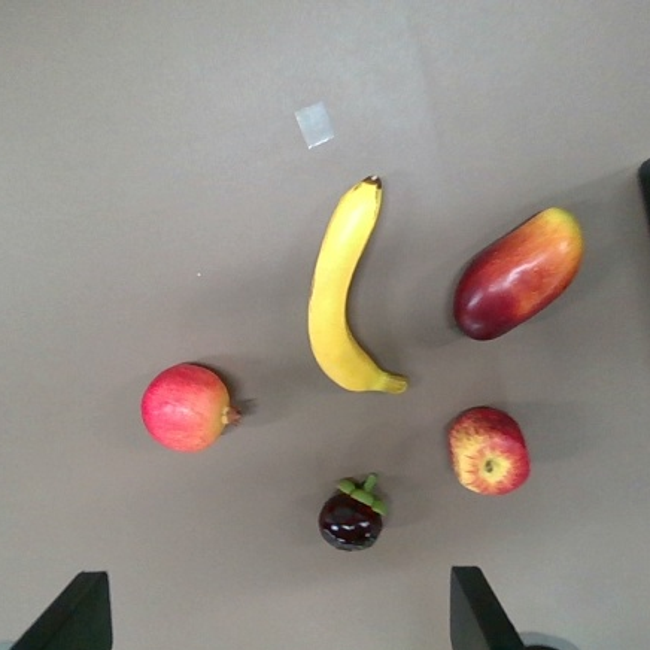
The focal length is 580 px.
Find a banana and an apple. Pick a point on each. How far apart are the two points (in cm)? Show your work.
Banana: pixel (340, 357), depth ≈ 50.2 cm
Apple: pixel (486, 440), depth ≈ 48.3 cm
Difference across the image ≈ 14.0 cm
Depth difference = 50.2 - 48.3 = 1.9 cm
Distance = √(difference across the image² + depth difference²) = √(14.0² + 1.9²) = 14.1 cm
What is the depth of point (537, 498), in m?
0.570
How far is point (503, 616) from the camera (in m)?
0.123
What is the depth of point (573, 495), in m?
0.566
